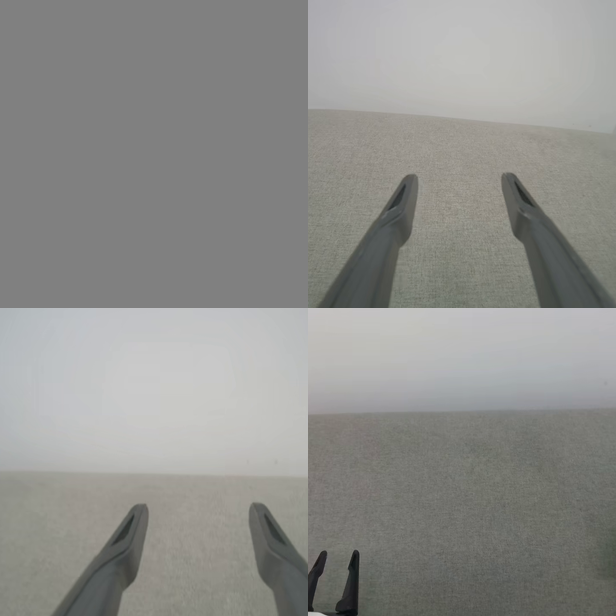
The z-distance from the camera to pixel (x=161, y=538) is 29.3 cm.
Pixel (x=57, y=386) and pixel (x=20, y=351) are 10.0 cm apart.
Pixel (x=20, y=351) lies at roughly 58.0 cm from the camera.
